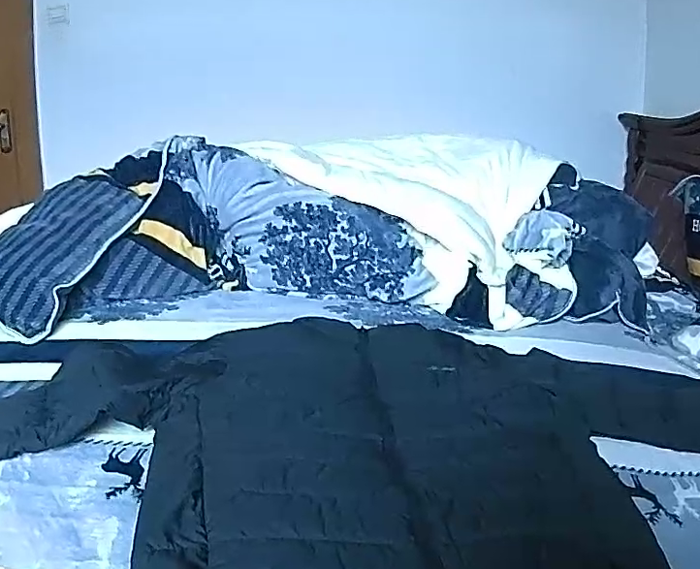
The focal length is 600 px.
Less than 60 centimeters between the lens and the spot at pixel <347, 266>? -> no
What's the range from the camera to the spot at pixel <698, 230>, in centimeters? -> ~140.4 centimeters
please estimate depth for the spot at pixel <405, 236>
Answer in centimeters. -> ~118.4 centimeters
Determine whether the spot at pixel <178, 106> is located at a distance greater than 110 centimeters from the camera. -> yes
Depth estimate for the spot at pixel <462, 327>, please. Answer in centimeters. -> ~109.4 centimeters
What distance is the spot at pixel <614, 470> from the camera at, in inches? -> ~26.2 inches
